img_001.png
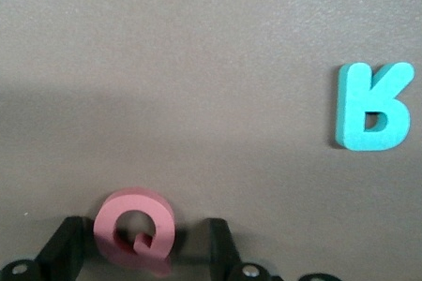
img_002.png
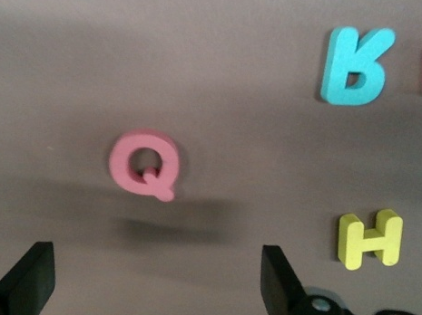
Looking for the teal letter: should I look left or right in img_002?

right

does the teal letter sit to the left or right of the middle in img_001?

right

